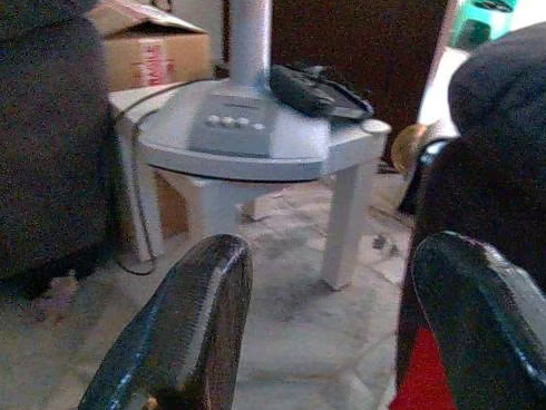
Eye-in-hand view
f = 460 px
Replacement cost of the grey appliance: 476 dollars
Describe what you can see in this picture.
A white table stands on a pale floor between dark upholstered-looking furniture, with the grey base of an appliance, a dark item and a cardboard box around it, and two dark gripper fingers in the foreground.
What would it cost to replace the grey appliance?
Replacing it would cost 476 dollars.
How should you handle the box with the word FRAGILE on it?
Gently, without squeezing or dropping it.
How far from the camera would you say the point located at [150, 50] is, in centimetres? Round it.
82
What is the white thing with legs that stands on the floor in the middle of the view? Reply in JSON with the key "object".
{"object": "table"}
